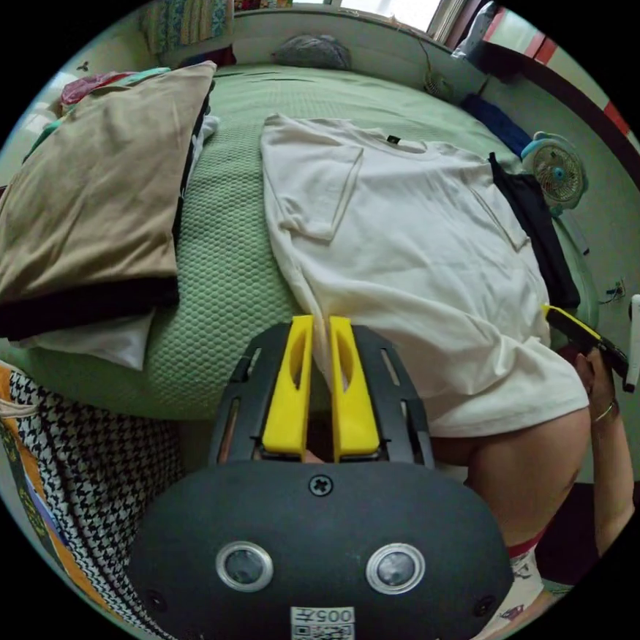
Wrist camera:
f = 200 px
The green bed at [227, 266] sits 192 mm from the camera.
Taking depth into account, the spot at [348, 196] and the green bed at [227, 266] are 164 mm apart.
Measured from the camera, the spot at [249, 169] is 215 mm away.
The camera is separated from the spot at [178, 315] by 174 mm.
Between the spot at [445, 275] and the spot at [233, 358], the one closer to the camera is the spot at [233, 358].
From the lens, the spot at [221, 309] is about 183 mm away.
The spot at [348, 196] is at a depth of 226 mm.
